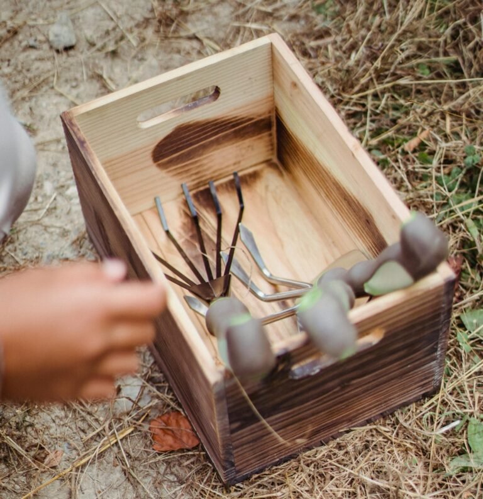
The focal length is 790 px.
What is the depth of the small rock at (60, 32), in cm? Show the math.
Opposite edges: (62, 13), (62, 50)
True size ≈ 8.5 cm
Apparent size = 50 - 13 = 37 px
Distance = focal length × true size / apparent size = 790 × 8.5 / 37 = 181.5 cm
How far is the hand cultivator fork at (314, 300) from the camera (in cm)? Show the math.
Opposite edges: (152, 252), (449, 252)
True size ≈ 34.7 cm
Apparent size = 449 - 152 = 297 px
Distance = focal length × true size / apparent size = 790 × 34.7 / 297 = 92.3 cm
